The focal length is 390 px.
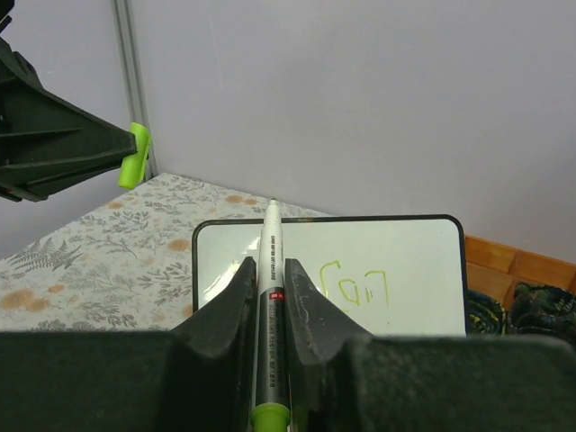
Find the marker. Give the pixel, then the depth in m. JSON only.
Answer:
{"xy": [271, 243], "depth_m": 0.165}

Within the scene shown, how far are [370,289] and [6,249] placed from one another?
677mm

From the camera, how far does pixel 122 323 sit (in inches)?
21.24

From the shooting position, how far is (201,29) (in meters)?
0.761

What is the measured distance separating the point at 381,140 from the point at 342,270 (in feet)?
1.206

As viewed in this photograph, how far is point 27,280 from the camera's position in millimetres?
610

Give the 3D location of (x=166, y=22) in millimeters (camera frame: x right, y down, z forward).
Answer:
(-249, -394, 786)

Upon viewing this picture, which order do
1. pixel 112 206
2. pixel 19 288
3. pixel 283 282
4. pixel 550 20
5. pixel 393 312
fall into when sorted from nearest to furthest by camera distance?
pixel 283 282 < pixel 393 312 < pixel 550 20 < pixel 19 288 < pixel 112 206

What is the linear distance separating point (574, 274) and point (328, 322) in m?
0.694

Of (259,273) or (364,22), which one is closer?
(259,273)

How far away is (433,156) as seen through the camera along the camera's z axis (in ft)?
2.252

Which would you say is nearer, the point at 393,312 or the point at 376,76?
the point at 393,312

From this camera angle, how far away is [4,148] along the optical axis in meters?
0.225

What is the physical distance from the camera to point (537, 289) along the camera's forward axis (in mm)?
531

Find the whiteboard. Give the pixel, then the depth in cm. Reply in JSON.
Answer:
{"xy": [420, 270], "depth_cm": 43.0}

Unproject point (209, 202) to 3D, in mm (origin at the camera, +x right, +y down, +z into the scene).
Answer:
(-174, -29, 855)

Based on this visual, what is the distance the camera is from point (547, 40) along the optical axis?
551mm

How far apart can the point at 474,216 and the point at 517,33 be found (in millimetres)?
297

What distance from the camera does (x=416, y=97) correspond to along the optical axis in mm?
655
